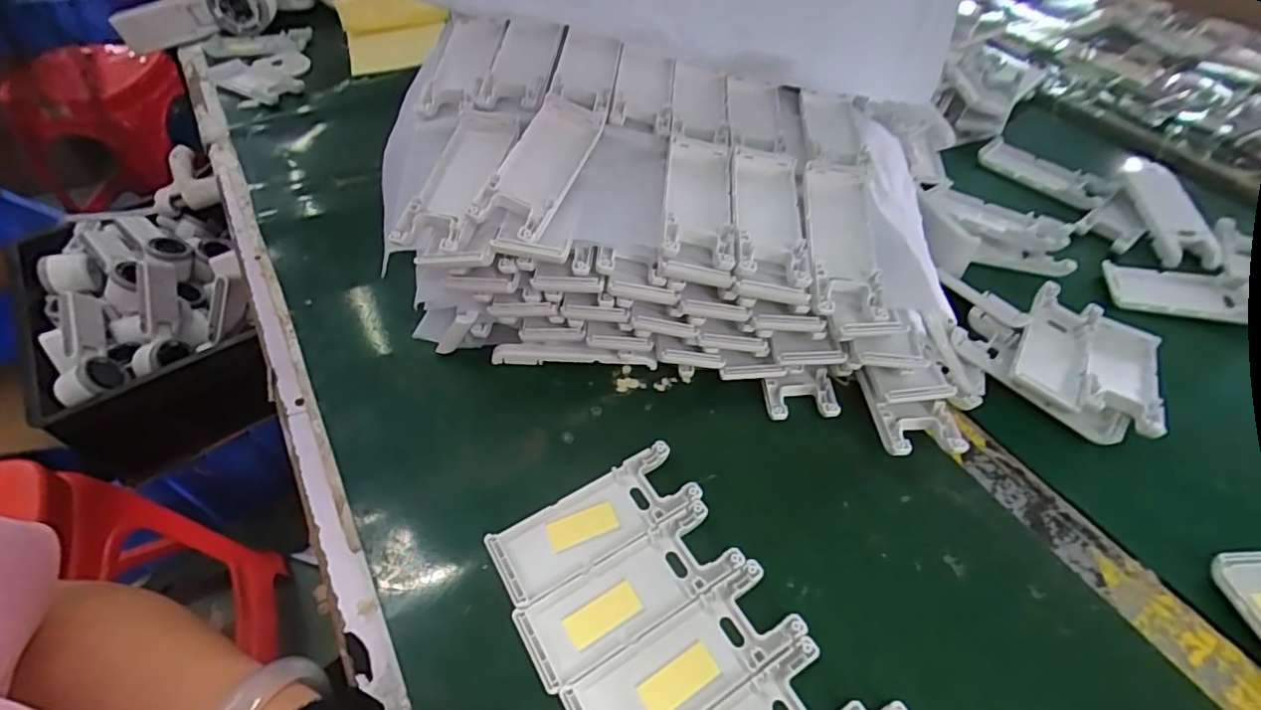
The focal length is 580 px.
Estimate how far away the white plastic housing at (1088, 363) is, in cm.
36.1
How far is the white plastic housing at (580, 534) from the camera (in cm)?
29.4
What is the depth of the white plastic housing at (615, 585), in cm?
27.2
